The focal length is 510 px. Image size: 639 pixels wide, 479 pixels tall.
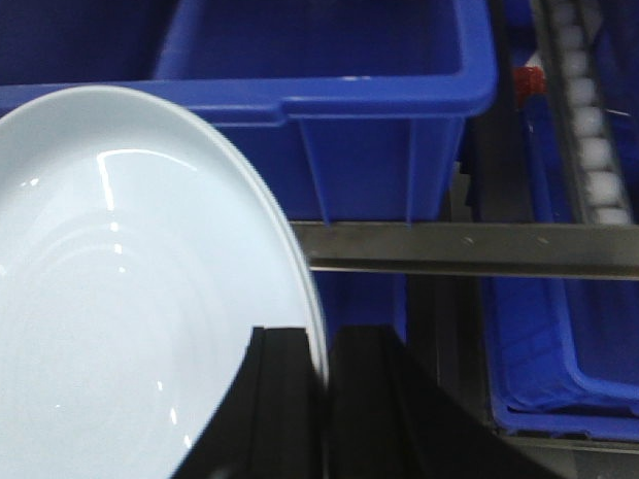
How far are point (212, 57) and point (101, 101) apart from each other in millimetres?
466

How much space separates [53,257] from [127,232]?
30 mm

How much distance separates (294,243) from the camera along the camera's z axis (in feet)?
0.372

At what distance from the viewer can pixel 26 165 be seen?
0.539ft

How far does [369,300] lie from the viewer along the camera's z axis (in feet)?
2.646

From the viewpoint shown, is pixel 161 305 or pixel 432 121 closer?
pixel 161 305

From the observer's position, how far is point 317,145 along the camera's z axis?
0.333 meters

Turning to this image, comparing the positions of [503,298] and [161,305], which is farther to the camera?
[503,298]

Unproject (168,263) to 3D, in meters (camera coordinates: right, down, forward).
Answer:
(-0.044, 0.007, 0.149)

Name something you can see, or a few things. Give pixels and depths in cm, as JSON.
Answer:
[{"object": "pale bluish-white plate", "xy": [126, 303], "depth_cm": 15.4}]

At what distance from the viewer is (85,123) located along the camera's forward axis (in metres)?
0.152

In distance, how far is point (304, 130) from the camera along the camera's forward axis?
12.12 inches

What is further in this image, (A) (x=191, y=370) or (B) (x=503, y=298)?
(B) (x=503, y=298)

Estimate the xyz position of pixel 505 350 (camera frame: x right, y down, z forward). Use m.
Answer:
(0.281, 0.168, 0.781)

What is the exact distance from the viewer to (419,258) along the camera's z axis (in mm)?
474

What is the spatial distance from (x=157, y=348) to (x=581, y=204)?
0.397 metres

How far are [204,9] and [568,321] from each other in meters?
0.590

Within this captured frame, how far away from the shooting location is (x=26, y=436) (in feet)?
0.530
